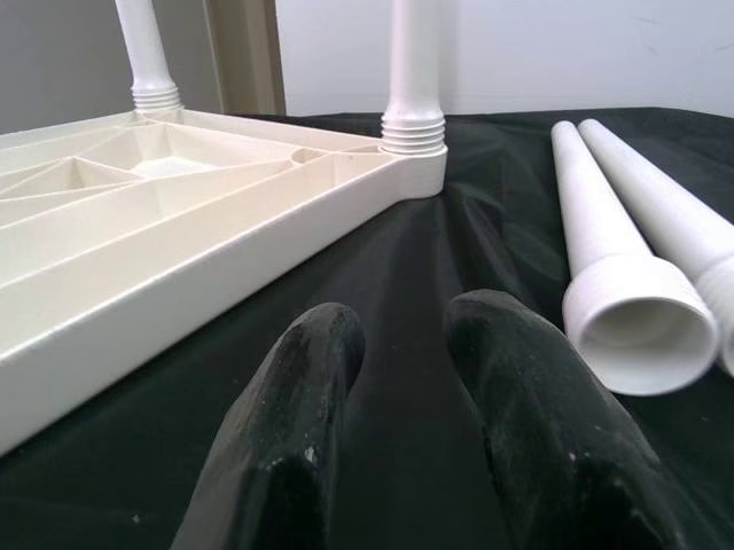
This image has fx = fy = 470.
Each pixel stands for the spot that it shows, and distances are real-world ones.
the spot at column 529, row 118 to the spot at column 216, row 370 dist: 43.3 cm
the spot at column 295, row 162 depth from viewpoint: 34.2 cm
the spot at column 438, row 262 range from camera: 24.4 cm
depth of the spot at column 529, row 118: 48.7 cm
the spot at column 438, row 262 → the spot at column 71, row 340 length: 16.6 cm
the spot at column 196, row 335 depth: 19.7 cm
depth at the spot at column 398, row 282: 23.1 cm
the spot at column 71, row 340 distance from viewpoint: 15.2 cm
